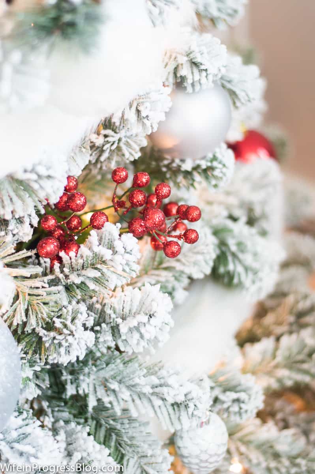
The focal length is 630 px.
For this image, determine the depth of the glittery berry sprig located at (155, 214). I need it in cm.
50.2cm

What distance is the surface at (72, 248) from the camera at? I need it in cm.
48.9cm

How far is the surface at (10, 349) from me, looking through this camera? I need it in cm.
45.0cm

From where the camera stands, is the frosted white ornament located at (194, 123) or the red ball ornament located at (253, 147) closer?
The frosted white ornament

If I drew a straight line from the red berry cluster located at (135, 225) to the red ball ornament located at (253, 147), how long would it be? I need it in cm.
38.5cm

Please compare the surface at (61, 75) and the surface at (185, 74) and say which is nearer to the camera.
The surface at (61, 75)

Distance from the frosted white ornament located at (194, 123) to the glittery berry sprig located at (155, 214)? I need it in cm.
8.3cm

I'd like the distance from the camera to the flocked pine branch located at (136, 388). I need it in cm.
49.3cm

